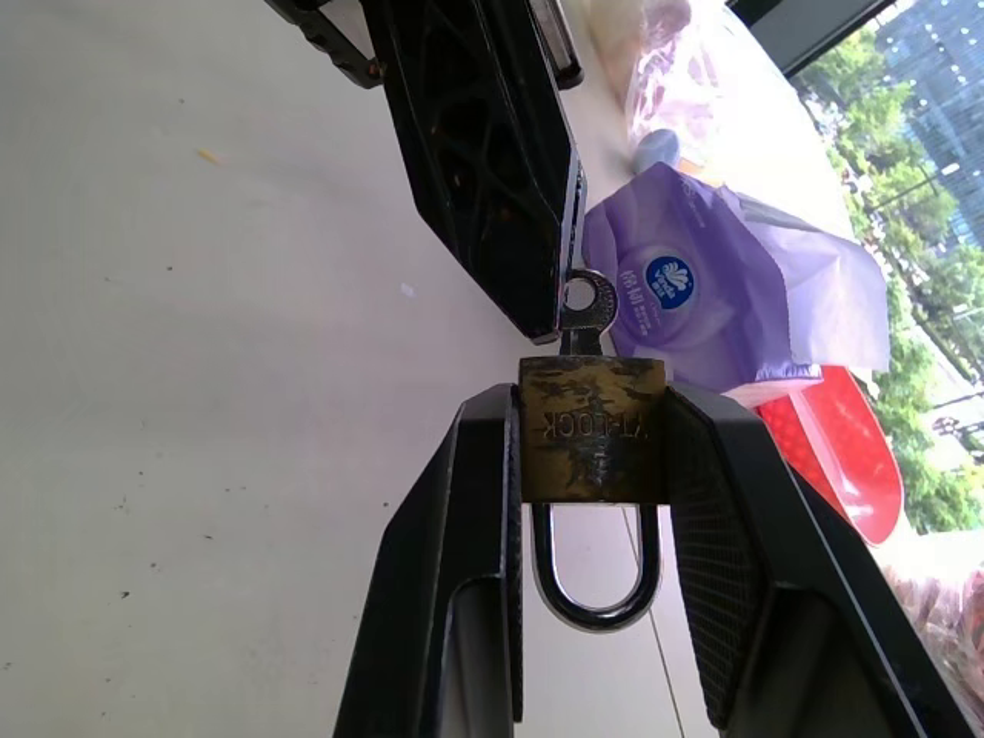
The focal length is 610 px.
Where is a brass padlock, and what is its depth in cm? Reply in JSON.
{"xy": [589, 422], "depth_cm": 9.6}
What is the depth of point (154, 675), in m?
0.138
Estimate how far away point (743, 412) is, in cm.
8.0
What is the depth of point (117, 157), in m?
0.188
